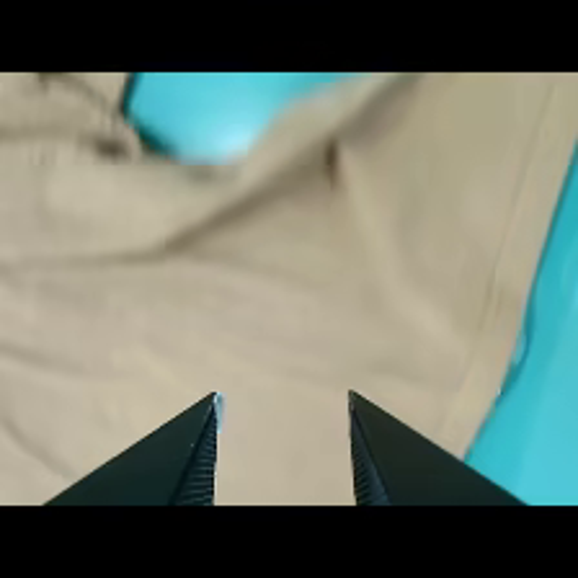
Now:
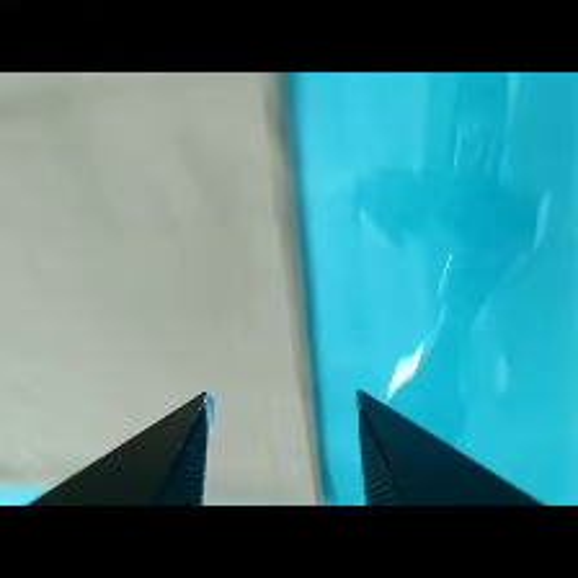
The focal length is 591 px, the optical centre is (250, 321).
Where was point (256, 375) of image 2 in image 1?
out of view
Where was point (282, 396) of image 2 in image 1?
out of view
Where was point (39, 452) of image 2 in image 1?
out of view
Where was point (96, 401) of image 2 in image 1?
out of view
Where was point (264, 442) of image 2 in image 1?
out of view
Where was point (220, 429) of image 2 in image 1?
out of view
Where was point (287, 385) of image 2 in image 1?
out of view
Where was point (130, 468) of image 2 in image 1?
on the gripper
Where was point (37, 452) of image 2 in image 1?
out of view
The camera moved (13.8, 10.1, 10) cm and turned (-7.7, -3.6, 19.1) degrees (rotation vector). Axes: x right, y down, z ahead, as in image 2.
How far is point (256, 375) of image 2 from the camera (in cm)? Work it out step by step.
In image 1: out of view, so can't triangulate
Depth ~ 29.9 cm
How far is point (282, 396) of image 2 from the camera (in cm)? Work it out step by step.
In image 1: out of view, so can't triangulate
Depth ~ 30.1 cm
